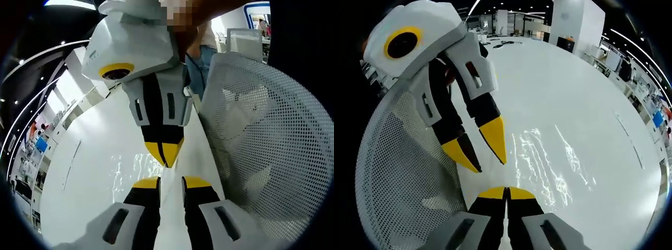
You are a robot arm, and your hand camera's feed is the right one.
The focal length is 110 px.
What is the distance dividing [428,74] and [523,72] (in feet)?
1.273

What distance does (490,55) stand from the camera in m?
0.510

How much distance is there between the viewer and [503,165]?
0.187 meters

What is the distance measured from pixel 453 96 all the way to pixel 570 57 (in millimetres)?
1003

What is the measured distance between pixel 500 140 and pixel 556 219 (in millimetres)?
81

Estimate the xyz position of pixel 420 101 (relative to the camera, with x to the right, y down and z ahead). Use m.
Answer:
(-0.084, -0.033, 0.081)

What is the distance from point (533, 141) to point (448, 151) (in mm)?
161

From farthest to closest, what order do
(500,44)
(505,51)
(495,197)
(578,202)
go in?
(500,44) → (505,51) → (578,202) → (495,197)

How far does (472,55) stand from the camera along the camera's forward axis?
0.073m

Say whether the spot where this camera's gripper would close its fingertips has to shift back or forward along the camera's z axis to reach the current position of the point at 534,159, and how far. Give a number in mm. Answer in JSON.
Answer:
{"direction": "forward", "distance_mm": 67}

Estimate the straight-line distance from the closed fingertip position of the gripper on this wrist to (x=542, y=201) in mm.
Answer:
81

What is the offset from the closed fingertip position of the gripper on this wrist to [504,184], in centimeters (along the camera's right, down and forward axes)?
(-1.3, 2.7, 4.2)

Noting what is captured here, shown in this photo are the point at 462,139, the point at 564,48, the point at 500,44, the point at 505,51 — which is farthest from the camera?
the point at 564,48

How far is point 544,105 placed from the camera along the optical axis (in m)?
0.275

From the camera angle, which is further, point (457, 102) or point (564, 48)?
point (564, 48)

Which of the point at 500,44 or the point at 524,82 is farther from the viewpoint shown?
the point at 500,44

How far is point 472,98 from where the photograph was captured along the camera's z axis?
3.47 inches

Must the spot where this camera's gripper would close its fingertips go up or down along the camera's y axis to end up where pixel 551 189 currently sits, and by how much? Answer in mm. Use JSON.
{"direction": "down", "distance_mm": 40}

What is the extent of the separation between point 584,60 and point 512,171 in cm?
279.6

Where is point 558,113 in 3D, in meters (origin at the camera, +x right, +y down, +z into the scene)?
(0.140, -0.055, 0.262)

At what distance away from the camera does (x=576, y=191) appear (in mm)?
156

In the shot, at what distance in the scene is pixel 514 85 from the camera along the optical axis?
0.322m

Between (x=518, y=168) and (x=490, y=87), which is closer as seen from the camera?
(x=490, y=87)

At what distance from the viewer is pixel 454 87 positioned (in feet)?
1.049

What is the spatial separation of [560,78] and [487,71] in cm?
43.0

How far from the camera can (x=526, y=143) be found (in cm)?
21.3

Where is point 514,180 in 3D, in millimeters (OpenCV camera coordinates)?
(17, 77, 173)
